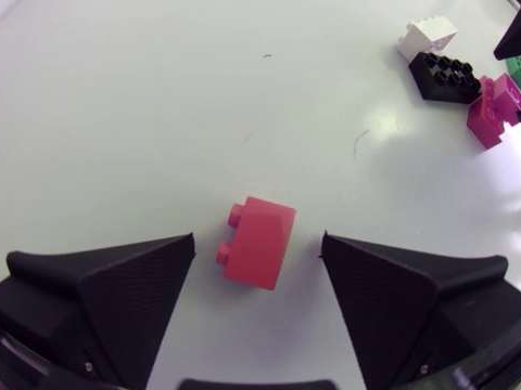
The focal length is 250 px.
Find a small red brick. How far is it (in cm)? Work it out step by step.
Pixel: (258, 243)
Opposite edges: (242, 283), (266, 201)
Apparent size = sqrt((266 - 242)^2 + (283 - 201)^2) = 85 px
True size ≈ 3.1 cm
Distance from the camera = focal length * true size / apparent size = 250 * 3.1 / 85 = 9.1 cm
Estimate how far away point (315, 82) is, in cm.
14.1
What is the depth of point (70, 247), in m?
0.112
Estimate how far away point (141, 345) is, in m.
0.064
